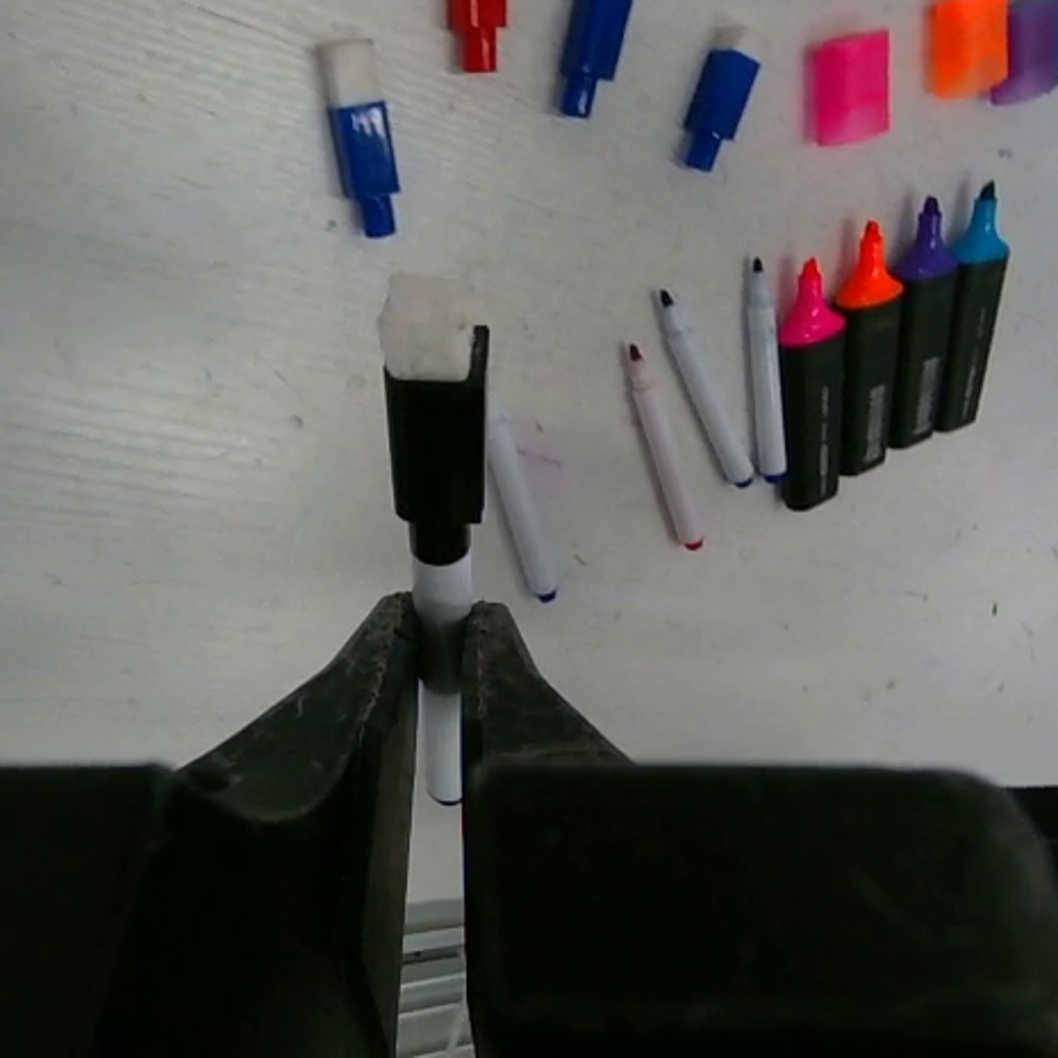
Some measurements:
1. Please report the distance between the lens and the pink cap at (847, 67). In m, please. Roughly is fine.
I'd estimate 0.28 m.
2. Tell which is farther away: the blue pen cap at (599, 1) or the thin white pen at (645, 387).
My answer is the thin white pen.
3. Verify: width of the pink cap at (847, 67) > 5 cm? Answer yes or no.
No
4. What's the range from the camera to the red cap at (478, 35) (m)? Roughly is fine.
The camera is 0.23 m from the red cap at (478, 35).
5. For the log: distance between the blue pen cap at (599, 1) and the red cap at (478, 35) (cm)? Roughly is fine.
I'd say 4 cm.
